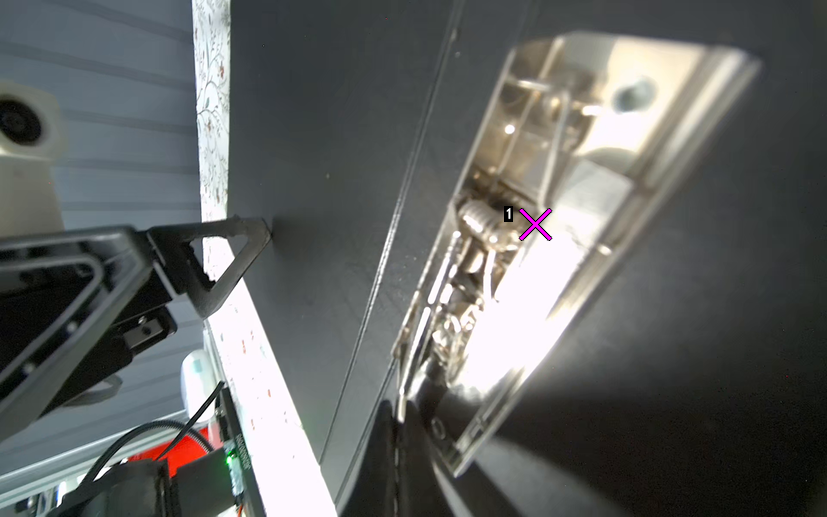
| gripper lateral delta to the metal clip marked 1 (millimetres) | 29 right |
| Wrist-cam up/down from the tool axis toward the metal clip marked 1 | up |
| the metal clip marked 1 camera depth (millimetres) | 59 |
